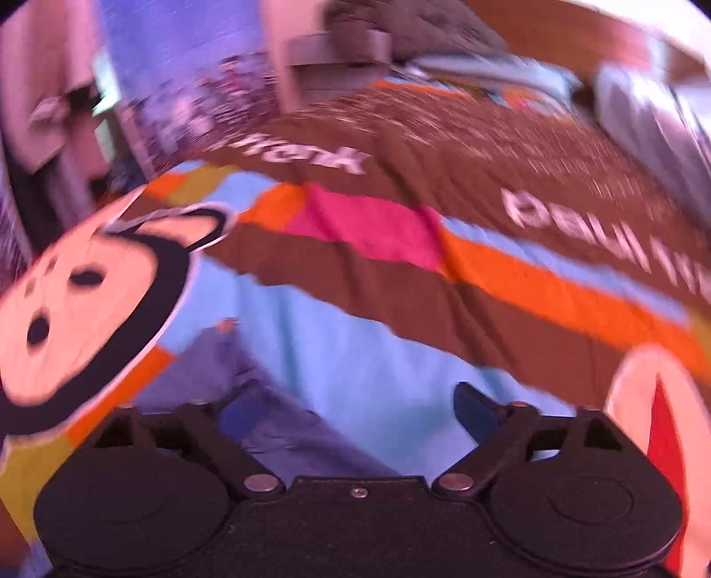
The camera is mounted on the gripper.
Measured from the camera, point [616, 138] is 60cm away.
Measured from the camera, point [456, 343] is 19cm away.
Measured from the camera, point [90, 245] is 25cm away.
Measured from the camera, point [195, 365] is 15cm away.
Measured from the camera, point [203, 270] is 24cm away.
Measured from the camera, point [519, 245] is 27cm away.
